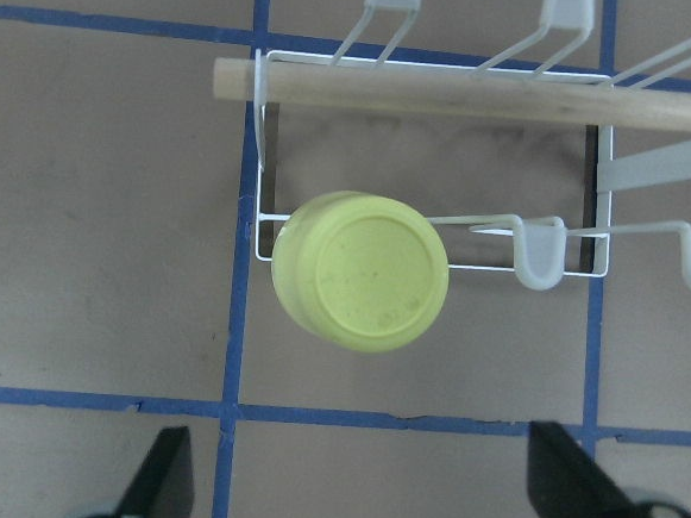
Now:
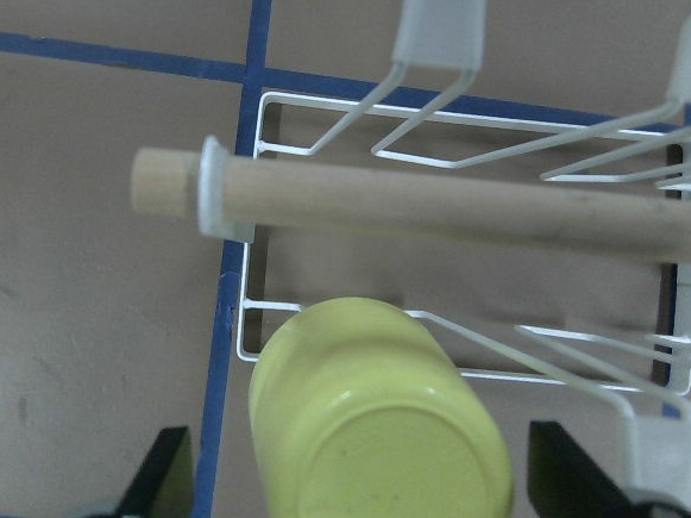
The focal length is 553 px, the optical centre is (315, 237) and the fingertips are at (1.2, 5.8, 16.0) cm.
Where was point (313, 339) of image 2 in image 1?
[318, 202]
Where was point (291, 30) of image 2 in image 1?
[287, 3]
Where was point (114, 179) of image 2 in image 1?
[153, 123]
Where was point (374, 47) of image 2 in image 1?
[349, 17]
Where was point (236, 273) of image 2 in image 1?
[251, 195]
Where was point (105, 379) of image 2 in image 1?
[151, 281]
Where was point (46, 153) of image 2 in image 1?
[98, 103]
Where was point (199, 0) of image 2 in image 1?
out of view
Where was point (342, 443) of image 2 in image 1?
[341, 240]
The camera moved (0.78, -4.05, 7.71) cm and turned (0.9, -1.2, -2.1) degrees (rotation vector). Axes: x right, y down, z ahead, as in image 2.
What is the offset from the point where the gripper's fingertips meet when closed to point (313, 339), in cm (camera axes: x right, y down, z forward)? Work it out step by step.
In image 1: (318, 202)
Lens distortion: small
Without the rotation = (318, 202) rotated by (-0.9, 1.2, 2.1) degrees = (331, 211)
Shift in y = 211 - 339 = -128 px
Pixels from centre = 211 - 237 = -26 px
Depth = (focal length × move down - pixels from centre × move ahead) / shift = (553 × (-4.05) - (-26) × 7.71) / (-128) = (-2239.65 - (-200.46)) / (-128) = -2039.19 / (-128) = 15.9 cm
Right of the camera = (x - centre x) × depth / focal length = (313 - 315) × 15.9 / 553 = -0.1 cm
Down from the camera = (y - centre y) × depth / focal length = (339 - 237) × 15.9 / 553 = 2.9 cm
Offset = (right, down, depth) - fingertips = (-0.1, 2.9, 15.9) - (1.2, 5.8, 16.0) = (-1.3, -2.9, -0.1) cm
Between the fingers? no
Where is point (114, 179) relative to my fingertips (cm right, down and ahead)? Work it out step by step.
In image 1: (153, 123)
Lens distortion: small
Without the rotation = (153, 123) rotated by (-0.9, 1.2, 2.1) degrees = (170, 127)
Shift in x = 170 - 114 = 56 px
Pixels from centre = 170 - 315 = -145 px
Depth = (focal length × move right - pixels from centre × move ahead) / shift = (553 × 0.78 - (-145) × 7.71) / 56 = (431.34 - (-1117.95)) / 56 = 1549.29 / 56 = 27.7 cm
Right of the camera = (x - centre x) × depth / focal length = (114 - 315) × 27.7 / 553 = -10.1 cm
Down from the camera = (y - centre y) × depth / focal length = (179 - 237) × 27.7 / 553 = -2.9 cm
Offset = (right, down, depth) - fingertips = (-10.1, -2.9, 27.7) - (1.2, 5.8, 16.0) = (-11.3, -8.7, 11.7) cm
Between the fingers? no
